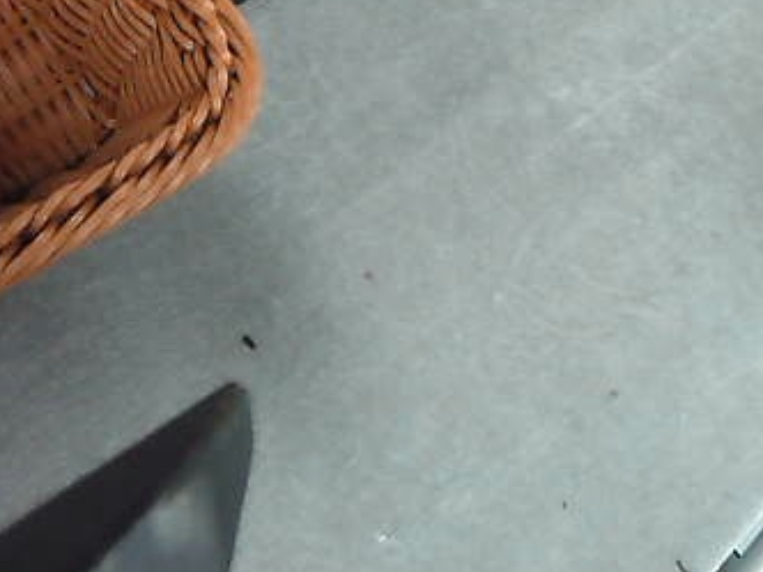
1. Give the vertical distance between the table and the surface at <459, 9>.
around 0 mm
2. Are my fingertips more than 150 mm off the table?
yes
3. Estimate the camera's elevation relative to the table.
around 329 mm
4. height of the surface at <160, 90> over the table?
around 41 mm
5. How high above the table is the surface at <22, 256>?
around 62 mm
